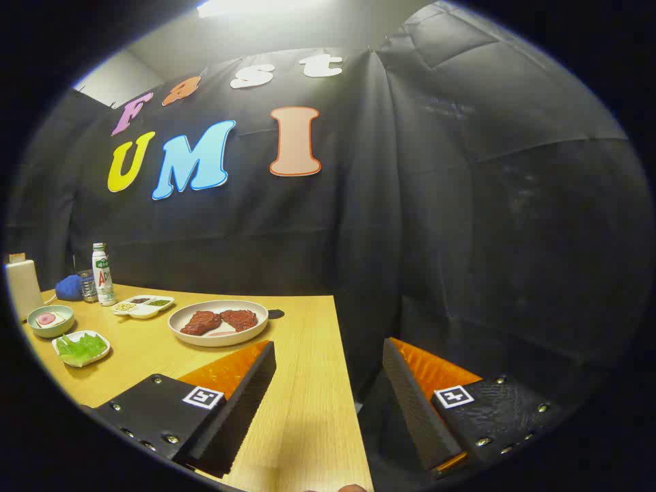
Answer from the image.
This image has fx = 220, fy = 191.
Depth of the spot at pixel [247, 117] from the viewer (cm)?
64.3
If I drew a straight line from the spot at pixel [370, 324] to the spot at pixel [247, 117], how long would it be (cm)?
92.2
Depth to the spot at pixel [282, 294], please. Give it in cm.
66.0
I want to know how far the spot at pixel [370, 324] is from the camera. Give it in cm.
65.7
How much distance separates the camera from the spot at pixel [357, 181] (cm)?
64.2
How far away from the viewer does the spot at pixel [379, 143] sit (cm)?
58.1
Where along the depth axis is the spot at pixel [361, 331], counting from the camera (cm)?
65.9
